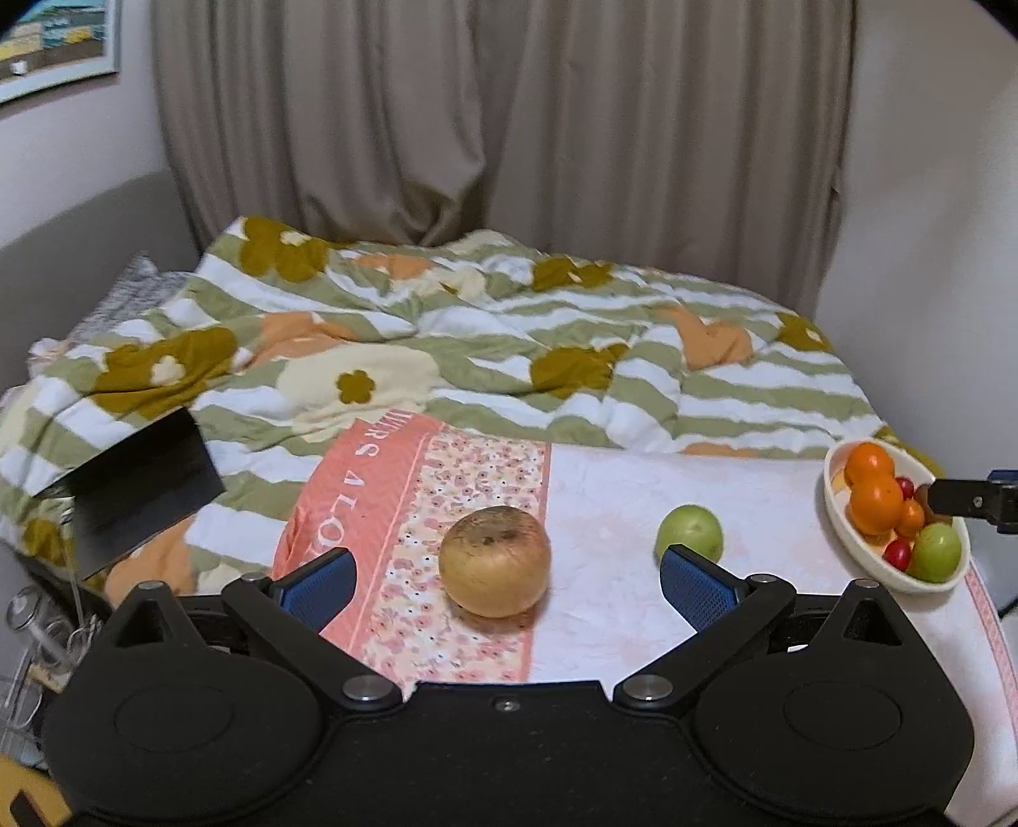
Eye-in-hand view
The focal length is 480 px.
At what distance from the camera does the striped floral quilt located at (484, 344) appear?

Estimated at 88.1 centimetres.

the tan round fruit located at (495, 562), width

6.8 centimetres or so.

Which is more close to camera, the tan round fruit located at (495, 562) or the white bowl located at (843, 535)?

That would be the tan round fruit.

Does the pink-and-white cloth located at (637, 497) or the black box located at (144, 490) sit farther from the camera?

The black box lies farther out.

